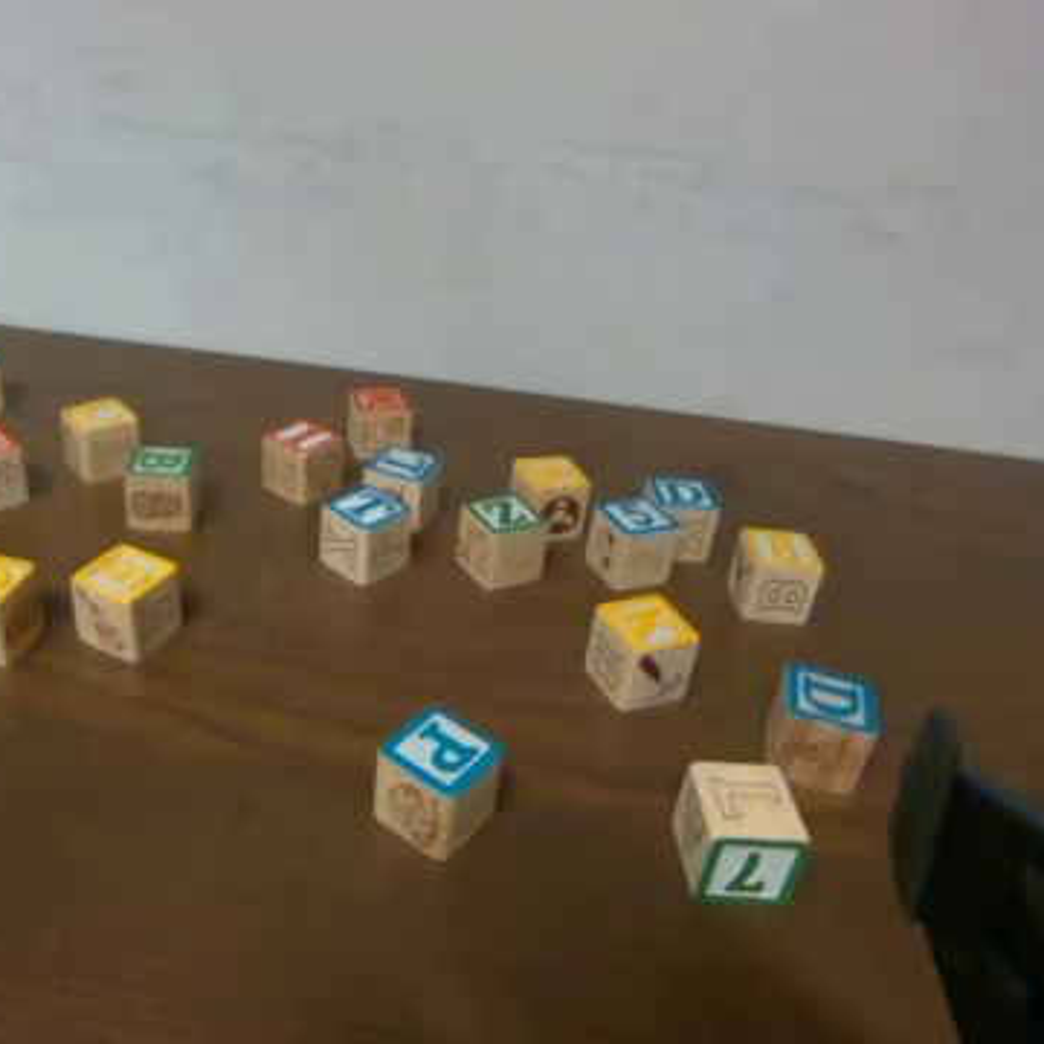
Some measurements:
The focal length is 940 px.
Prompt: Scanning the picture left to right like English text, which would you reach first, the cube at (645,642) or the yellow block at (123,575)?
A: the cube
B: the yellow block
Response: B

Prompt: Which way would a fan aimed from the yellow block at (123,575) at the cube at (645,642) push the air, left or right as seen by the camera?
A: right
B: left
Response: A

